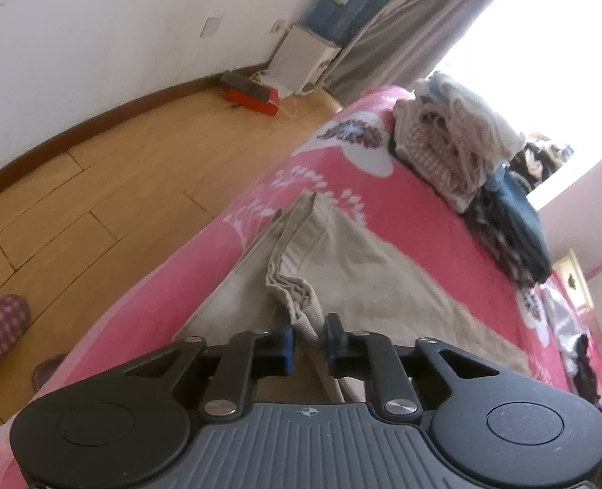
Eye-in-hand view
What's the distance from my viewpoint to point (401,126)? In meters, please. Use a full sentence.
From the lens, point (401,126) is about 0.578 meters away.

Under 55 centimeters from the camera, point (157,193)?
No

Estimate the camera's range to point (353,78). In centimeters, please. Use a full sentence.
From where the picture was taken, point (353,78) is about 165.1 centimeters away.

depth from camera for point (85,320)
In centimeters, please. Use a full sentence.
Point (85,320) lies at roughly 54.0 centimeters from the camera.

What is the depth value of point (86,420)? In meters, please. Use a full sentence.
Point (86,420) is at a depth of 0.049 meters.

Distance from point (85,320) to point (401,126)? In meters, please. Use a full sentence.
Point (401,126) and point (85,320) are 0.801 meters apart.

